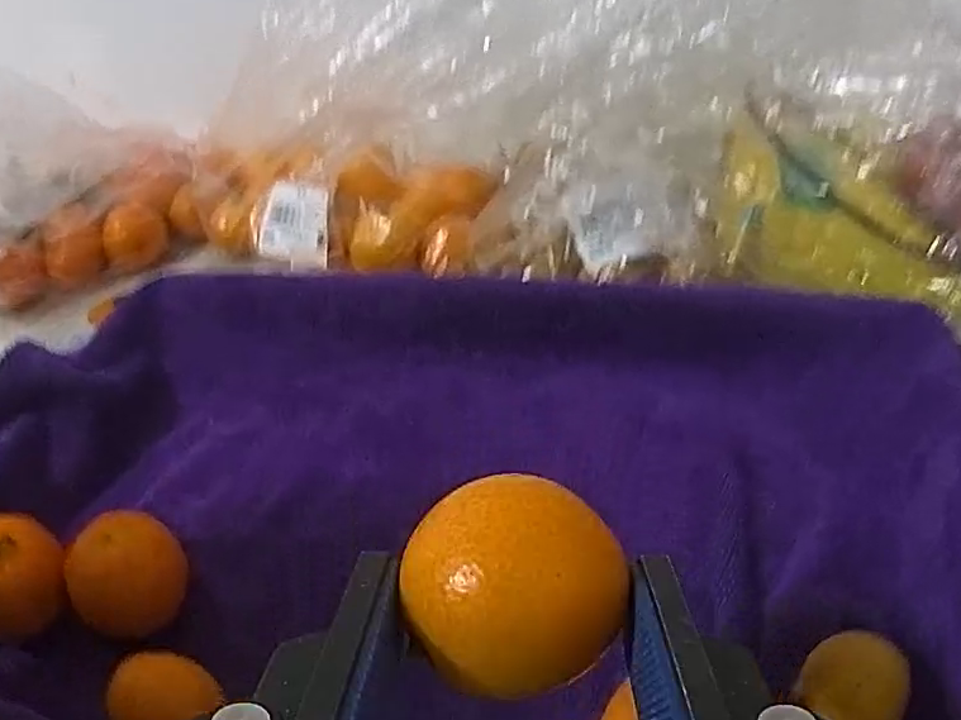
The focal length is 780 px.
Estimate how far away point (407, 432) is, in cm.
27.7
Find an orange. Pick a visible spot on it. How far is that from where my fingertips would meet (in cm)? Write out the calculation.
Where the fingertips would meet: at (520, 594), depth ≈ 12.9 cm
Orange: at (515, 581), depth ≈ 10.3 cm
Forward = object depth − fingertip depth = 10.3 − 12.9 = -2.6 cm
Right of the fingertips ≈ -0.1 cm
Down from the fingertips ≈ -0.9 cm
Total distance = √(forward² + right² + down²) = √((-2.6)² + (-0.1)² + (-0.9)²) = 2.8 cm
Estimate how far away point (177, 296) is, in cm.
31.6
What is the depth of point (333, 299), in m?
0.30
